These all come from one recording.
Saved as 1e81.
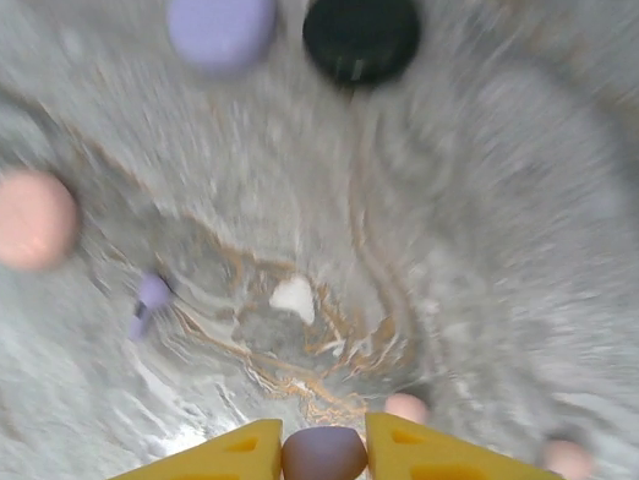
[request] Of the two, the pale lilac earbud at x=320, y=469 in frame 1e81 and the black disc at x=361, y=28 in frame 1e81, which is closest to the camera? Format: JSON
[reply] {"answer": "pale lilac earbud"}
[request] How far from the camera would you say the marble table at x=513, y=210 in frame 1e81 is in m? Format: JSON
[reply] {"answer_m": 0.188}
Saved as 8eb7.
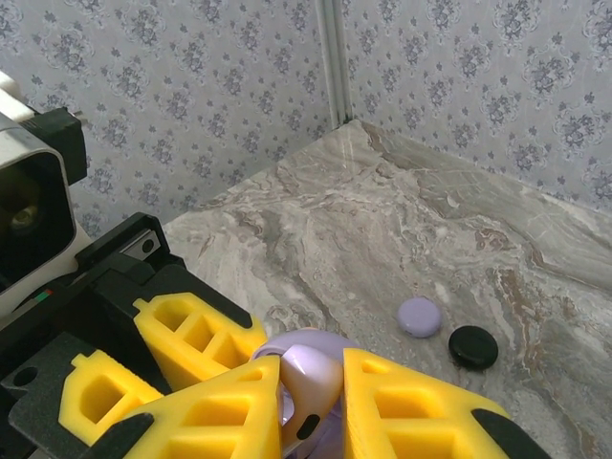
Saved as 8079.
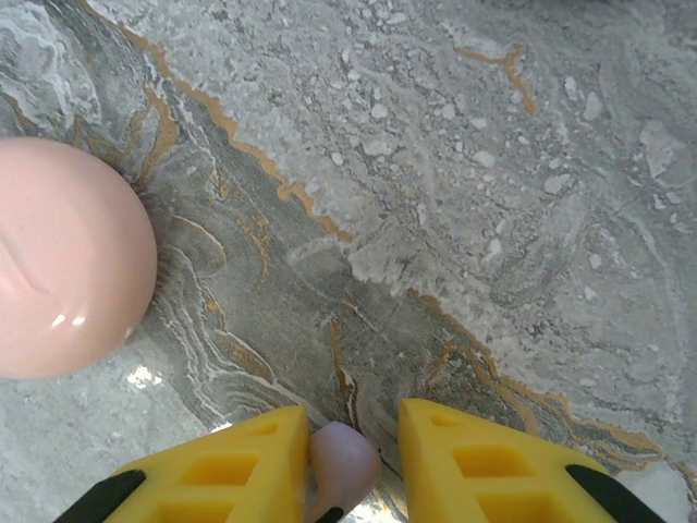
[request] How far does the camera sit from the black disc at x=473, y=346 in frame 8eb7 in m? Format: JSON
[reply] {"answer_m": 0.392}
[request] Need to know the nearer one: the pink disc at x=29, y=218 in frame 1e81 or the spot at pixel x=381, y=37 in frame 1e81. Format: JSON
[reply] {"answer": "spot at pixel x=381, y=37 in frame 1e81"}
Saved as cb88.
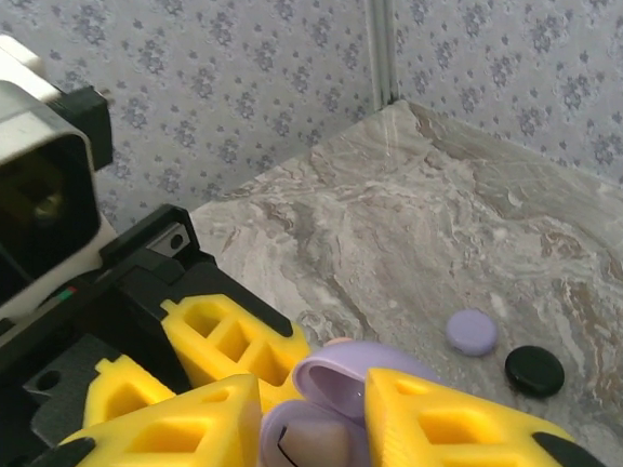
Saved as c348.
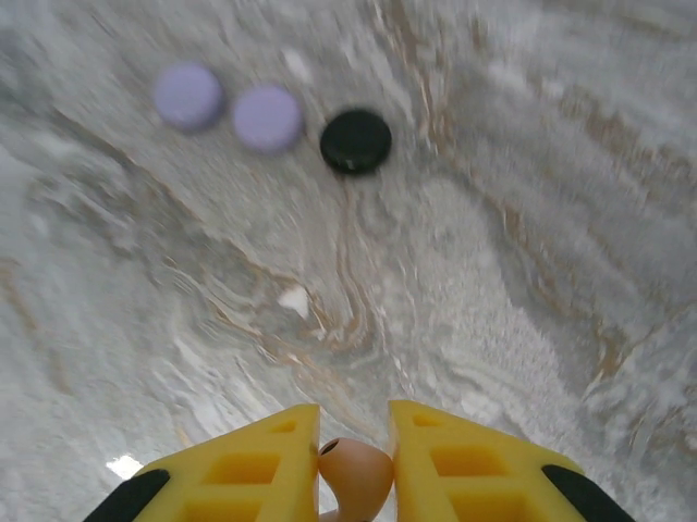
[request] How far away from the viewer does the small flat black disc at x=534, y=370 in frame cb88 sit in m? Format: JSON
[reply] {"answer_m": 0.386}
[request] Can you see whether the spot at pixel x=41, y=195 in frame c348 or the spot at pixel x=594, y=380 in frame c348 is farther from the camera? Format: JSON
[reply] {"answer": "spot at pixel x=41, y=195 in frame c348"}
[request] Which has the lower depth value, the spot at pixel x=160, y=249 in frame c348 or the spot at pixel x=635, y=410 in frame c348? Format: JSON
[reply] {"answer": "spot at pixel x=635, y=410 in frame c348"}
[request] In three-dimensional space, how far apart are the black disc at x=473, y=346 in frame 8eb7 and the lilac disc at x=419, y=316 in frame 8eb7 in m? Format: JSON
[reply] {"answer_m": 0.065}
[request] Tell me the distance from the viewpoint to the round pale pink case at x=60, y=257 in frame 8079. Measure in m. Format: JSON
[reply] {"answer_m": 0.079}
